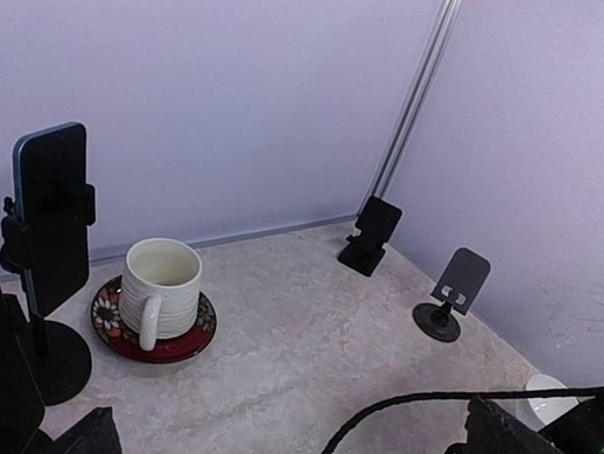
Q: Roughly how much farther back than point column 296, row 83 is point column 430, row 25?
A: 12.4 cm
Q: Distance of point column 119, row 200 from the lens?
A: 54.9 cm
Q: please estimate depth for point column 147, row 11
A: 42.4 cm
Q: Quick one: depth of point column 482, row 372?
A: 60.3 cm
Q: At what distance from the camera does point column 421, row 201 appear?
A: 89.8 cm
